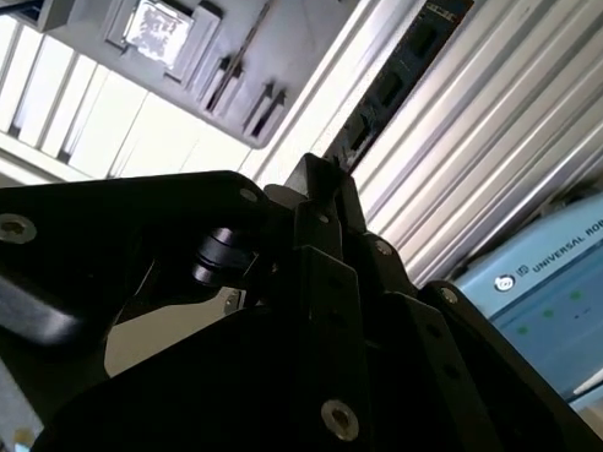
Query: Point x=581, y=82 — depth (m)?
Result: ~0.350 m
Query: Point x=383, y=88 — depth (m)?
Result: ~0.147 m
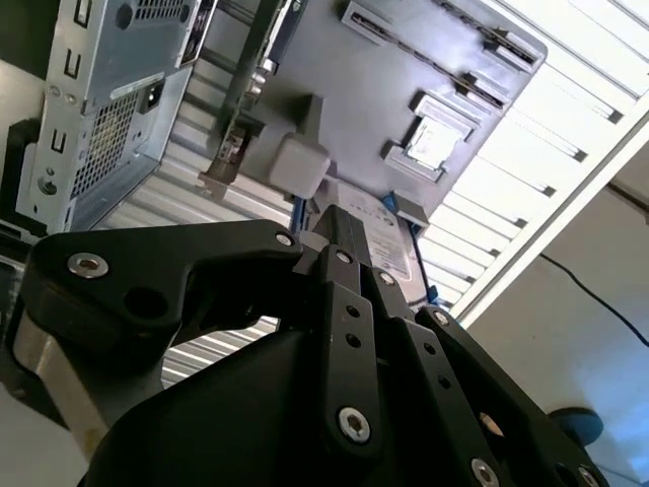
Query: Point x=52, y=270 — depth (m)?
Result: ~0.066 m
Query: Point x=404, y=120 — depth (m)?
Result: ~0.339 m
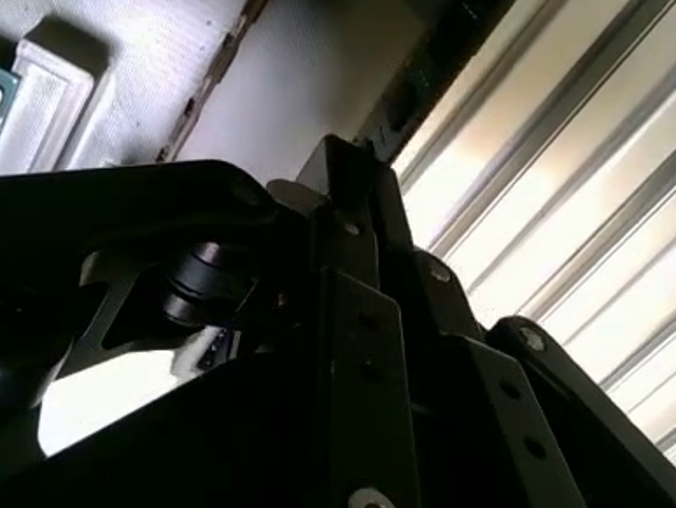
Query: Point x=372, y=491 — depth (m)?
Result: ~0.066 m
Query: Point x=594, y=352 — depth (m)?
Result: ~0.224 m
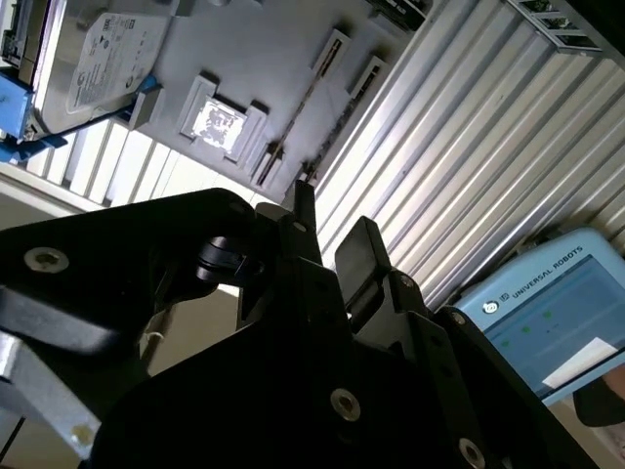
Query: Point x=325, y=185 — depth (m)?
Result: ~0.377 m
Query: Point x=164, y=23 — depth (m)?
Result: ~0.287 m
